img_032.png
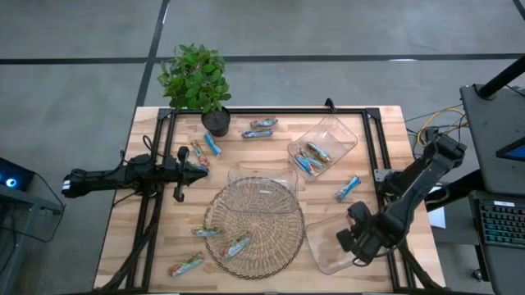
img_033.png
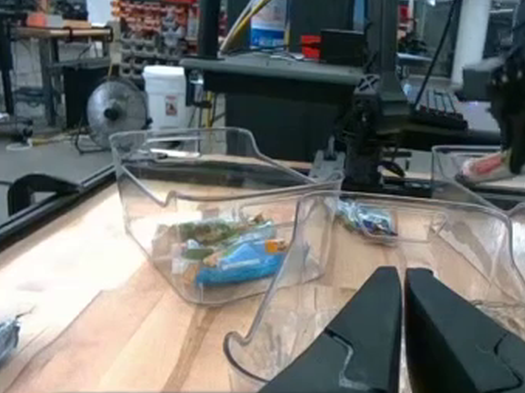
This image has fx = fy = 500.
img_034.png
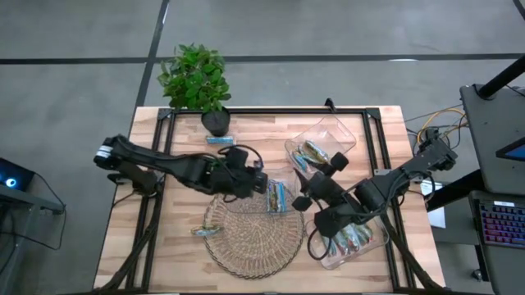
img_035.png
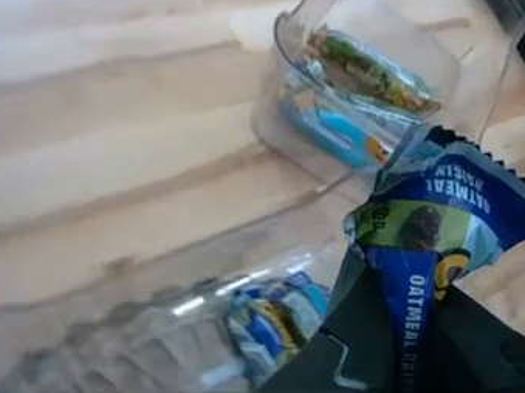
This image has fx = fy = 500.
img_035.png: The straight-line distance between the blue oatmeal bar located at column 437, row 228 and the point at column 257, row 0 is 0.43 m.
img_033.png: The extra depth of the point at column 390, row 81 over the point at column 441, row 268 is 0.13 m.
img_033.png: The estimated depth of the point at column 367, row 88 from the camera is 0.69 m.
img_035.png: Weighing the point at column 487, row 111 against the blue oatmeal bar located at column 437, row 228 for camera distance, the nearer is the blue oatmeal bar located at column 437, row 228.
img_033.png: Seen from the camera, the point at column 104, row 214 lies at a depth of 0.67 m.
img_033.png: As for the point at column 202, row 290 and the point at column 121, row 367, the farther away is the point at column 202, row 290.
